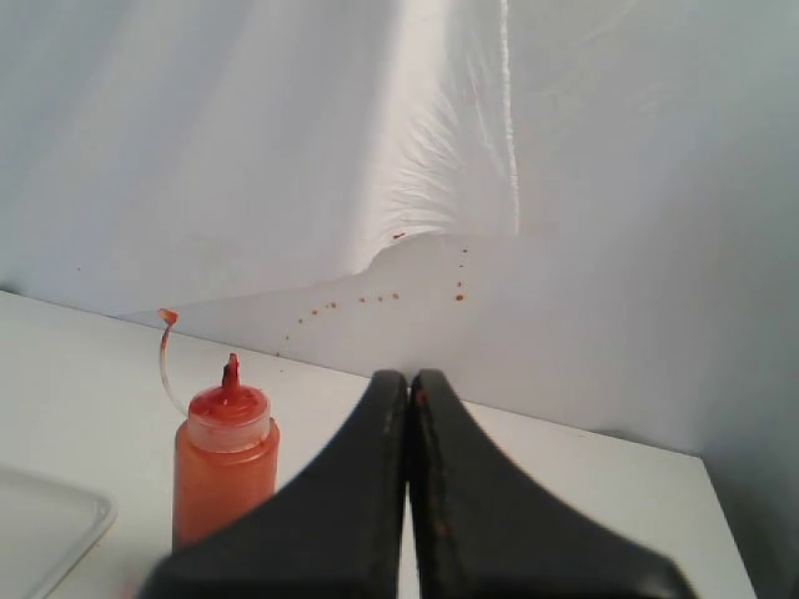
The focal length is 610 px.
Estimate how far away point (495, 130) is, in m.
0.705
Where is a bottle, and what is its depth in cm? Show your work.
Location: (229, 436)
Edge pixels: (174, 450), (276, 454)
Span in pixels = √((276 − 174)² + (454 − 450)²) = 102 px
Actual span ≈ 6.8 cm
Depth = focal length × actual span / span in pixels = 610 × 6.8 / 102 = 40.7 cm
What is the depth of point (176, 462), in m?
0.429
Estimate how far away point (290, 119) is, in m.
0.724
